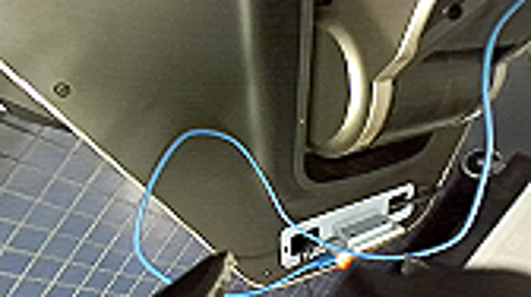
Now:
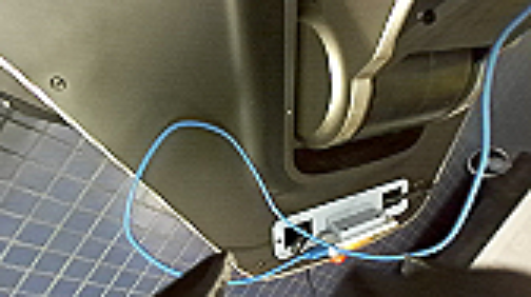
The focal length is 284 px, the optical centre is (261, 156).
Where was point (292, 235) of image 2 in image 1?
[298, 243]
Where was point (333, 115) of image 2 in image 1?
[350, 125]
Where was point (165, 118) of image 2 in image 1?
[175, 126]
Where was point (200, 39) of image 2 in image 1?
[211, 44]
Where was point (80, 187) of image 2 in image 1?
[76, 191]
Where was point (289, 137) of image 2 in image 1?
[300, 145]
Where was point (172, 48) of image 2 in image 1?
[182, 54]
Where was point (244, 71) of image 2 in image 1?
[256, 77]
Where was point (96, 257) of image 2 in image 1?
[92, 261]
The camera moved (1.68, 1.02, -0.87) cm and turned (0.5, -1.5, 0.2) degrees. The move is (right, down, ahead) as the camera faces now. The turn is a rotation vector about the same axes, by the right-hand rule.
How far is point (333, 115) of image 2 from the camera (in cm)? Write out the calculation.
Same point in image 1: (350, 125)
Lens distortion: small
With the camera's turn undone = (350, 125) rotated by (-0.5, 1.5, -0.2) degrees = (358, 127)
Disparity in x = 358 - 333 = 25 px
Pixels from centre = 358 - 261 = 97 px
Depth = (focal length * move right - pixels from centre * move ahead) / disparity = (284 * 1.68 - 97 * (-0.87)) / 25 = (477.12 - (-84.39)) / 25 = 561.51 / 25 = 22.5 cm
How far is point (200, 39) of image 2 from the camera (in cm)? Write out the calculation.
Same point in image 1: (211, 44)
Lens distortion: small
With the camera's turn undone = (211, 44) rotated by (-0.5, 1.5, -0.2) degrees = (218, 47)
Disparity in x = 218 - 200 = 18 px
Pixels from centre = 218 - 261 = -43 px
Depth = (focal length * move right - pixels from centre * move ahead) / disparity = (284 * 1.68 - (-43) * (-0.87)) / 18 = (477.12 - 37.41) / 18 = 439.71 / 18 = 24.4 cm
